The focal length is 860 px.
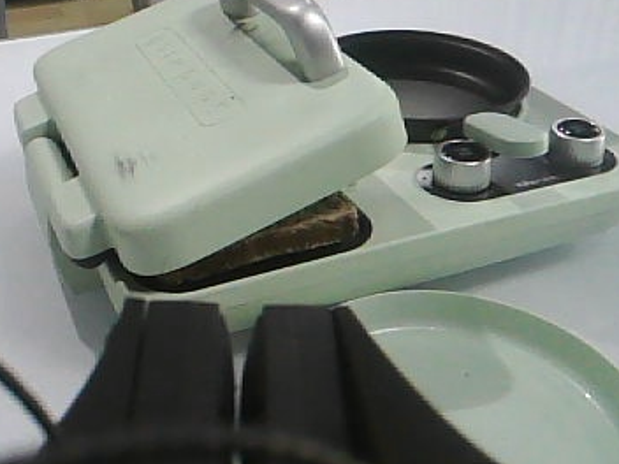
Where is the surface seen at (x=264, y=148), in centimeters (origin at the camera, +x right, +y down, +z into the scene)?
(-2.2, -4.1, 42.6)

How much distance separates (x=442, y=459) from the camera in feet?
0.27

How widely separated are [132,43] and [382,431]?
19.89 inches

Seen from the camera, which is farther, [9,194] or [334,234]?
[9,194]

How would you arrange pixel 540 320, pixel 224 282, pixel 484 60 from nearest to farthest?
pixel 224 282
pixel 540 320
pixel 484 60

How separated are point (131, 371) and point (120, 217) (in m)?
0.33

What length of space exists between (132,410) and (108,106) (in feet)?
1.41

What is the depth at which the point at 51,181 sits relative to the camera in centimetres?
47.8

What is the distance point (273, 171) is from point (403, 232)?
9.8cm

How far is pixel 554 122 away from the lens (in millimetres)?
555

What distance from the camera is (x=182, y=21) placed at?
56.0cm

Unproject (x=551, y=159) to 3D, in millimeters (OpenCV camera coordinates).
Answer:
(150, -46, 549)

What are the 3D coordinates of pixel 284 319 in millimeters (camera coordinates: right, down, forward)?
(-3, 11, 113)

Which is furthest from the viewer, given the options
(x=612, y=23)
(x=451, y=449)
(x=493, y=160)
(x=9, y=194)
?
(x=612, y=23)

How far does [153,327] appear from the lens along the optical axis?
105 mm

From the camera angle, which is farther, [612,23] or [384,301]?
[612,23]

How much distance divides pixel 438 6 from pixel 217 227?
649 mm

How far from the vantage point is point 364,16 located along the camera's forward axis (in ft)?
3.12

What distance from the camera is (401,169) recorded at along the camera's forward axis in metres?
0.54

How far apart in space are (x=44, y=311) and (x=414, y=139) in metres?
0.26

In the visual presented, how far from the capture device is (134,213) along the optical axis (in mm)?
412

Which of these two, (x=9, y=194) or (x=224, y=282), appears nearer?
(x=224, y=282)

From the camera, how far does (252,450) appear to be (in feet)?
0.25
